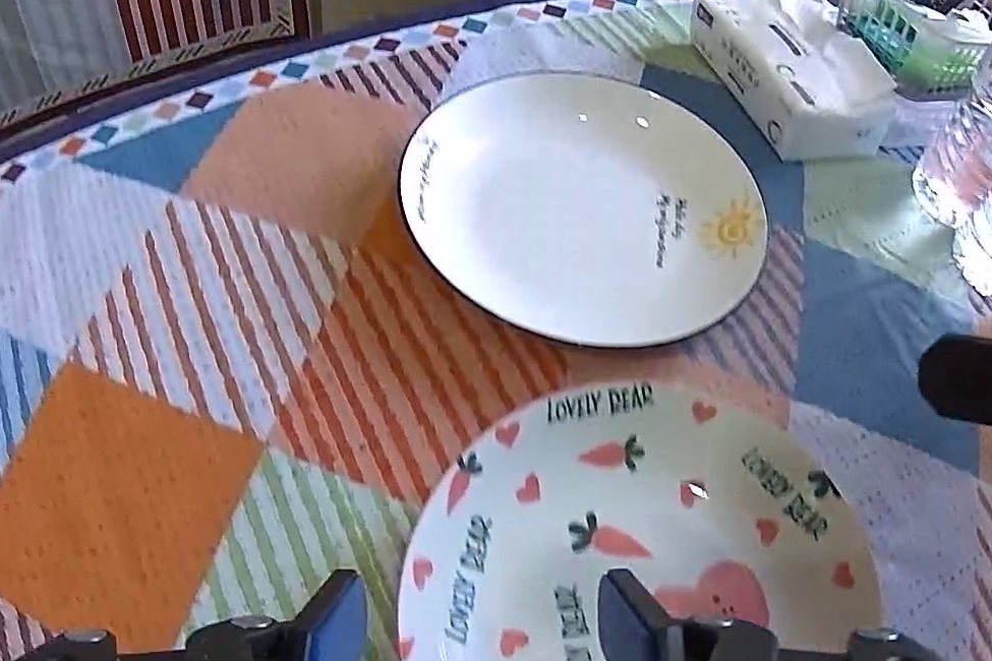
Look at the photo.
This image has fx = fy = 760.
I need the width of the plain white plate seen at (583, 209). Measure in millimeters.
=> about 204 mm
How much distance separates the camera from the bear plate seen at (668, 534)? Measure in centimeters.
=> about 31.2 cm
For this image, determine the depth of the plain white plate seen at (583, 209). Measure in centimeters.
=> about 41.7 cm
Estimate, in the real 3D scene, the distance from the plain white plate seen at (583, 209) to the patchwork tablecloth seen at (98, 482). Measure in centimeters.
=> about 29.6 cm
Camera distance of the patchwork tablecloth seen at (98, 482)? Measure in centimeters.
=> about 33.2 cm
